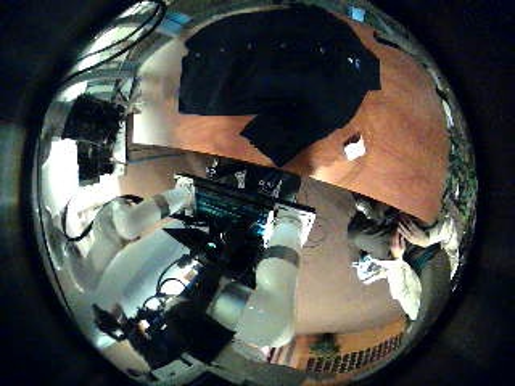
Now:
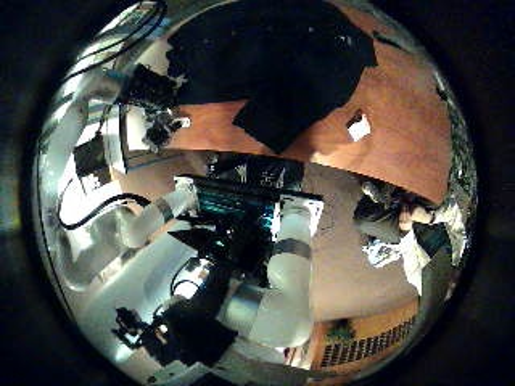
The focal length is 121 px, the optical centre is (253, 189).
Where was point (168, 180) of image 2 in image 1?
[167, 178]
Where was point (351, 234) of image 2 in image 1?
[342, 248]
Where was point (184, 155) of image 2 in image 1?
[185, 155]
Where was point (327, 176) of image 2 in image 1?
[322, 190]
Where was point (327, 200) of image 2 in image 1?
[320, 213]
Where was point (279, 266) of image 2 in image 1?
[267, 269]
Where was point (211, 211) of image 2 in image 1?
[207, 212]
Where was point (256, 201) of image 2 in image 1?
[251, 208]
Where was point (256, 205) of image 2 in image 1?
[251, 211]
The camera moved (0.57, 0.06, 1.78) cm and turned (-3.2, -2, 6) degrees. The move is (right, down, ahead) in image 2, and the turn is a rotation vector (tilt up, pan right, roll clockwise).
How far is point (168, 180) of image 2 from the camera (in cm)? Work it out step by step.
Match in image 1: (167, 178)
Lens distortion: too large to triangulate
Estimated depth ~ 164.8 cm
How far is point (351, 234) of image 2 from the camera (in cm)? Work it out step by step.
Match in image 1: (342, 248)
Lens distortion: too large to triangulate
Estimated depth ~ 98.8 cm
